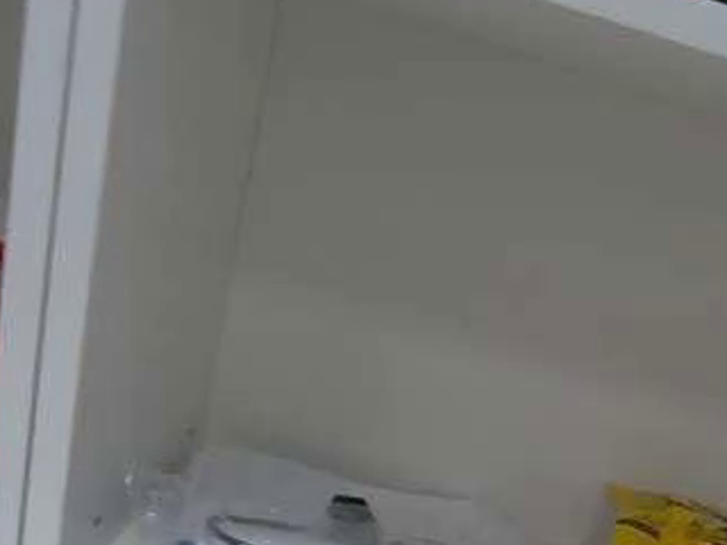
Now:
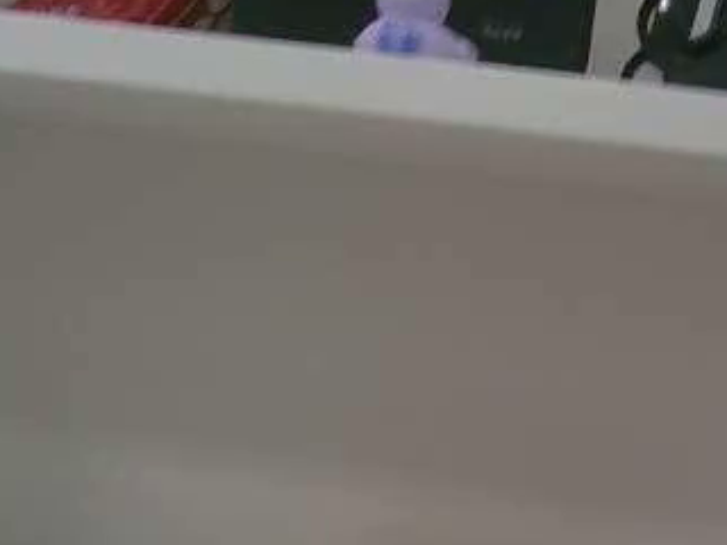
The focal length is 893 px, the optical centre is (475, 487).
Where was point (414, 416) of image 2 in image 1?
[685, 337]
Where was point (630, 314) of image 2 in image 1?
out of view
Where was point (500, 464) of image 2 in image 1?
out of view
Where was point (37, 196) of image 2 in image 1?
[384, 85]
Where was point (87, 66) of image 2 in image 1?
out of view
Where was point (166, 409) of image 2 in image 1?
[462, 301]
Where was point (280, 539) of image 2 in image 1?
[539, 428]
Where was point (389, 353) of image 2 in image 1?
[677, 280]
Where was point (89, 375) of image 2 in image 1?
[395, 259]
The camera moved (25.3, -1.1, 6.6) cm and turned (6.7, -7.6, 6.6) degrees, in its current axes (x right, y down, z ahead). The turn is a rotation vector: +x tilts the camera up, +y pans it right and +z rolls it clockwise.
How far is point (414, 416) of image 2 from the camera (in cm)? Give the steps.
Same point in image 1: (685, 337)
Lens distortion: small
With the camera's turn undone = (685, 337) rotated by (-6.7, 7.6, -6.6) degrees = (797, 408)
Parallax in x = 797 − 414 = 383 px
Pixels from centre = 797 − 475 = 322 px
Depth = (focal length × move right − pixels from centre × move ahead) ÷ parallax = (893 × 25.3 − 322 × 6.6) ÷ 383 = (22592.9 − 2125.2) ÷ 383 = 20467.7 ÷ 383 = 53.4 cm
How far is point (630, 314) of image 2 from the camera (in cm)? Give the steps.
Same point in image 1: out of view, so can't triangulate
Depth ≈ 50.1 cm
